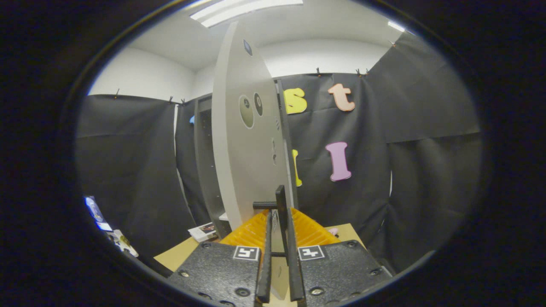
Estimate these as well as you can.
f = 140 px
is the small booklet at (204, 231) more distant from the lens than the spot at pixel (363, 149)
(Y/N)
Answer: N
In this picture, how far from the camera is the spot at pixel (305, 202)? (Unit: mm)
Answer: Around 999mm.
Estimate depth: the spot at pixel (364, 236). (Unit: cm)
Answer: Roughly 90.6cm.
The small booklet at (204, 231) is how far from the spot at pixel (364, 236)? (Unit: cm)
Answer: Roughly 132.5cm in a straight line.
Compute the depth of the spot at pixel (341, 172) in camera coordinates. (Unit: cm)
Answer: That's 94.3cm.
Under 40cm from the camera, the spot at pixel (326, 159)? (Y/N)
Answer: N
